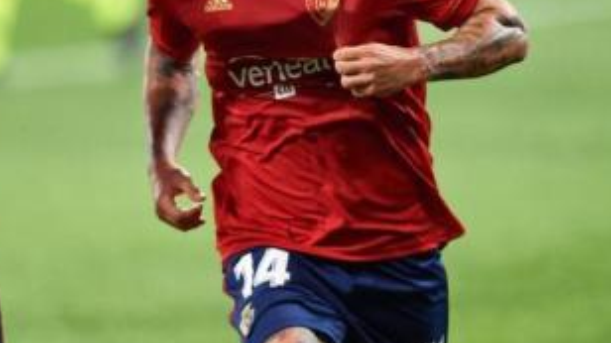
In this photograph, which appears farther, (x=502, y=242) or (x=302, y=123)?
(x=502, y=242)

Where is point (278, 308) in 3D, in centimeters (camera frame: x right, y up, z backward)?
(-7, -37, -1278)

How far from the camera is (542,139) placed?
30.5m

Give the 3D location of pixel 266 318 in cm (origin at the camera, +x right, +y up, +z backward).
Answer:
(-11, -40, -1277)

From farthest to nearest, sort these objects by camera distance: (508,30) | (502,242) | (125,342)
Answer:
(502,242) → (125,342) → (508,30)

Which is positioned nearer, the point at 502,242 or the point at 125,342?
the point at 125,342

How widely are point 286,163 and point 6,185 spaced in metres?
14.5

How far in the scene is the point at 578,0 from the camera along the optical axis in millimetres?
44541

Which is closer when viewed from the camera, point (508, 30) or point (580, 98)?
point (508, 30)

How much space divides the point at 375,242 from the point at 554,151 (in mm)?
16516

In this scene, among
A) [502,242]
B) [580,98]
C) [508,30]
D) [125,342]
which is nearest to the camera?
[508,30]

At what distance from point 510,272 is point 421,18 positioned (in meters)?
9.73

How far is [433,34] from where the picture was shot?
38766 millimetres

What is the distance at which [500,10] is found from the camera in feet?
43.1

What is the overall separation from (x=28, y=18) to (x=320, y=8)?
1159 inches

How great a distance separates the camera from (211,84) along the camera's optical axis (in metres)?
13.5

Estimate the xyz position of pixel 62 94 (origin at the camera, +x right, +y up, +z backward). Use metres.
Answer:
(-1.79, 0.57, -34.25)

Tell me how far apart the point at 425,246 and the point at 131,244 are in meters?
11.3

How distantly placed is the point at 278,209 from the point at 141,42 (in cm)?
2527

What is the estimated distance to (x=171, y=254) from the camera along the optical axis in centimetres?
2418

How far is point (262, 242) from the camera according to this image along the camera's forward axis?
1316 cm

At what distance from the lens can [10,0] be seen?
1552 inches

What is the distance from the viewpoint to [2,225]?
25.4 meters
